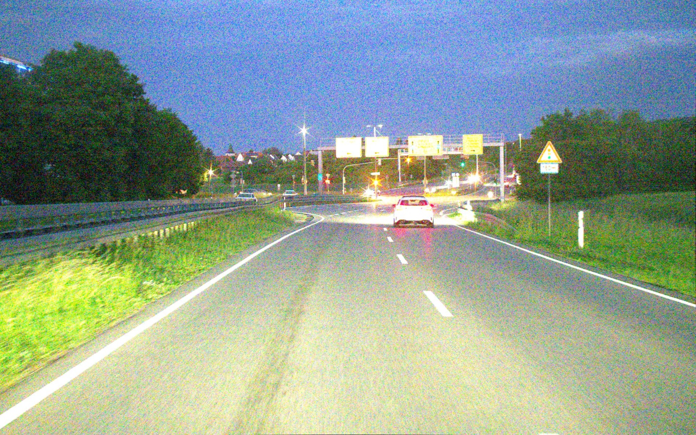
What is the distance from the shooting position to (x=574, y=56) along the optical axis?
41.6m

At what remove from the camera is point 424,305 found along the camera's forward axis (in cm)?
1711

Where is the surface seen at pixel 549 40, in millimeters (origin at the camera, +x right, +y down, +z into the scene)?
(6809, -5741, 41522)

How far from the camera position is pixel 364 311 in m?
16.2

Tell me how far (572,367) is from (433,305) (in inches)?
241

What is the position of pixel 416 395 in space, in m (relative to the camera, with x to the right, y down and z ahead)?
(0.54, 1.38, 9.47)

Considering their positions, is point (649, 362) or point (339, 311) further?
point (339, 311)

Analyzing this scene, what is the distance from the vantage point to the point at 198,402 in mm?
9151

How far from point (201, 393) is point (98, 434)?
161 centimetres

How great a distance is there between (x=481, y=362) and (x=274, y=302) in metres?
6.37

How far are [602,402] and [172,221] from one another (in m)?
23.1

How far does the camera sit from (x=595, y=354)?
39.3 ft

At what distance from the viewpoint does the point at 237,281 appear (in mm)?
21307

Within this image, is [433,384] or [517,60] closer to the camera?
[433,384]

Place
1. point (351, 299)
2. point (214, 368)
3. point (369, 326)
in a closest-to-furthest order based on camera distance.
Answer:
point (214, 368), point (369, 326), point (351, 299)

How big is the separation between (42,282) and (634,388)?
6.83 m

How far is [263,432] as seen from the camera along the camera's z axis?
7.95 meters

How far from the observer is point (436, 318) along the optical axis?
607 inches

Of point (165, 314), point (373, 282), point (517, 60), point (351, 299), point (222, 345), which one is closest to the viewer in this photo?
point (222, 345)

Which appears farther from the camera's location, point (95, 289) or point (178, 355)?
point (95, 289)

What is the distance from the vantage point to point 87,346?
1238cm

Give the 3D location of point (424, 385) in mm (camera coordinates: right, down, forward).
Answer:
(631, 1376, 9958)

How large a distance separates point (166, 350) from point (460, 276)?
476 inches
